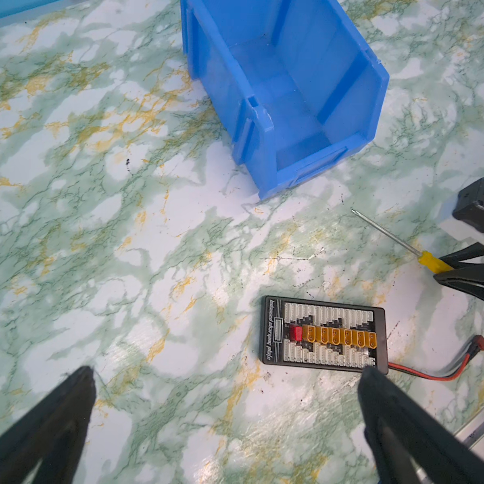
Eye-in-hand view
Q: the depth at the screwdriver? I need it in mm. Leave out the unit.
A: 322
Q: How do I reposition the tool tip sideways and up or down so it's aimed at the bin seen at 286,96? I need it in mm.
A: 94 to the right, then 68 up
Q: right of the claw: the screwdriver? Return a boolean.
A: true
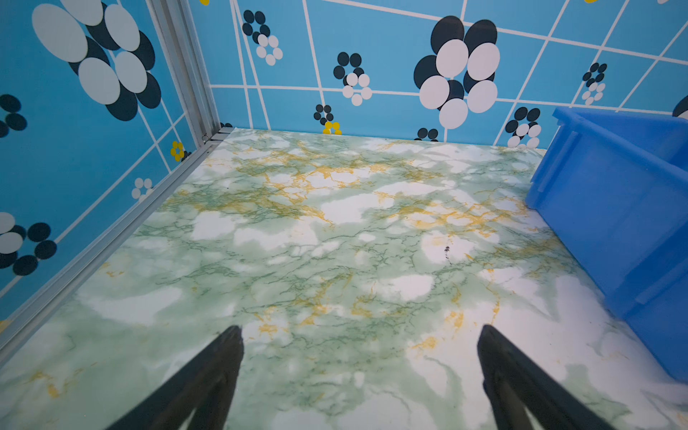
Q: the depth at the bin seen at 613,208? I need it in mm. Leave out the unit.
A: 215
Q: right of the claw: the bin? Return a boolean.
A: true
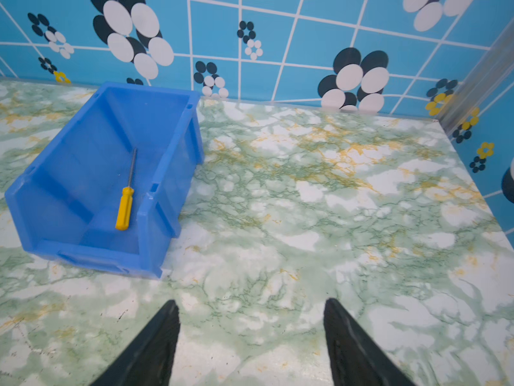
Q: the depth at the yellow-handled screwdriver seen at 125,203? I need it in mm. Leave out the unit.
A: 323
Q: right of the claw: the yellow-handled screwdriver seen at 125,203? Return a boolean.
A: false
